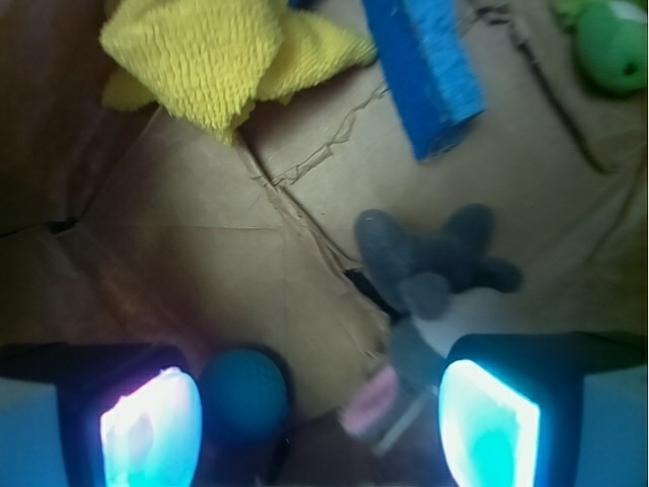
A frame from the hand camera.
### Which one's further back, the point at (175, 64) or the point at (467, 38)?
The point at (467, 38) sits farther back.

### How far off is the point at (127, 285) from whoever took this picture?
Its depth is about 0.161 metres.

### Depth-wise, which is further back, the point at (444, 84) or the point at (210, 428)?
My answer is the point at (210, 428).

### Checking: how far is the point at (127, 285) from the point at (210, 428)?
I'd say 0.080 metres.

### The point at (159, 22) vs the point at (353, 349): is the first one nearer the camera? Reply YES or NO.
YES

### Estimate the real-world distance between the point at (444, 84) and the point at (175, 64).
That's roughly 0.077 metres.

